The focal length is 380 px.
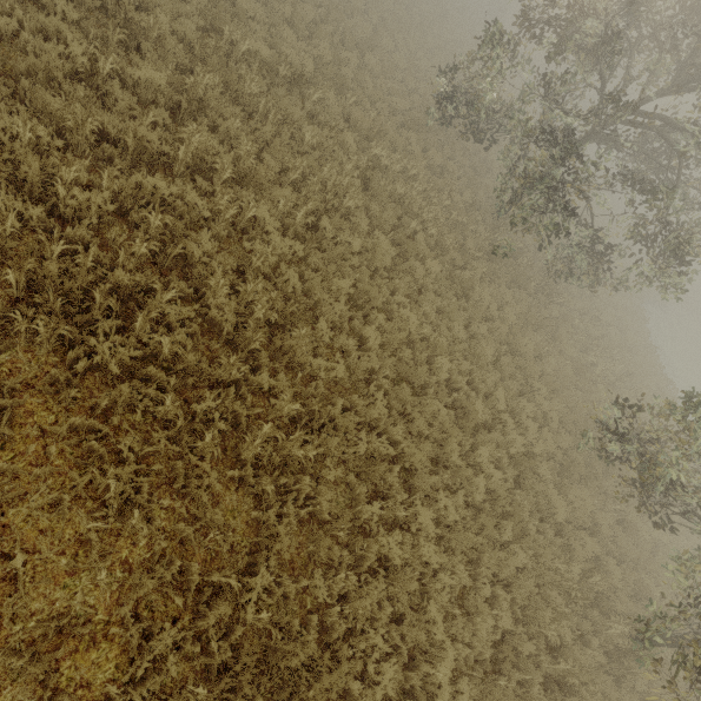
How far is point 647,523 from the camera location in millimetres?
12935

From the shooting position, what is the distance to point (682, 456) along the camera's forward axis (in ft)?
22.8

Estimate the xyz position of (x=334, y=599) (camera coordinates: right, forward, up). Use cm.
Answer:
(-23, 533, -355)

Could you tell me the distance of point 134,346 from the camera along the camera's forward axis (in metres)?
5.03

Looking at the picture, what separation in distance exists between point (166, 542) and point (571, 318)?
57.5 feet

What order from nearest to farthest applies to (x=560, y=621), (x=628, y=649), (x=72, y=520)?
(x=72, y=520), (x=560, y=621), (x=628, y=649)

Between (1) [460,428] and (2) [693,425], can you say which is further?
(1) [460,428]

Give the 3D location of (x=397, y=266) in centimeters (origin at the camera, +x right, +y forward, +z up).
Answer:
(122, 974, 215)

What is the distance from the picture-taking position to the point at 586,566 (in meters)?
9.03

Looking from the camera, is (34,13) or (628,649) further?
(628,649)

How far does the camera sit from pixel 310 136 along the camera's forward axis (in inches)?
365

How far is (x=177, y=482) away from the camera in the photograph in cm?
475

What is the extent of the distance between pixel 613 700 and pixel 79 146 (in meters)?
14.7

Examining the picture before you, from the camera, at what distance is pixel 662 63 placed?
38.0 feet

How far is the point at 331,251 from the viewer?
807cm

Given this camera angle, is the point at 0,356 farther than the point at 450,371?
No

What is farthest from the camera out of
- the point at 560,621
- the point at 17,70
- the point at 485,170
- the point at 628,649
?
the point at 485,170

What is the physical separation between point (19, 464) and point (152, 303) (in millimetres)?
2406

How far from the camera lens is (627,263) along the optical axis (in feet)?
105

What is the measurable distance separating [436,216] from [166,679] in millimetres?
11804

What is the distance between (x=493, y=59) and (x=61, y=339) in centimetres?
1243

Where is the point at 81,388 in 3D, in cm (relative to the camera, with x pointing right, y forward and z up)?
(-314, 439, -44)

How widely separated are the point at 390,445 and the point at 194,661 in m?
4.46
